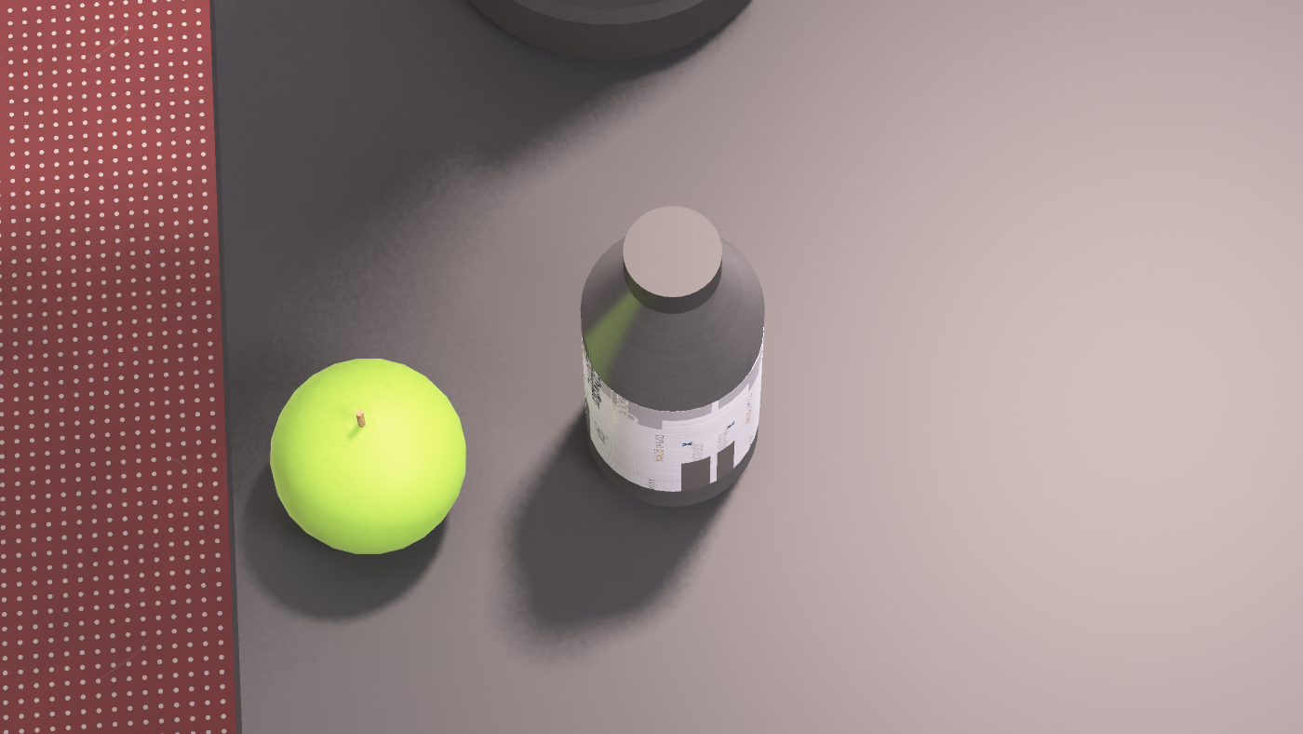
Checking: how far is the bottle at 672,360 from my camera right now? 121 cm
What's the depth of the point at 742,298 in this frame? 122 cm
Report the depth value at the point at 1116,324. 134 cm
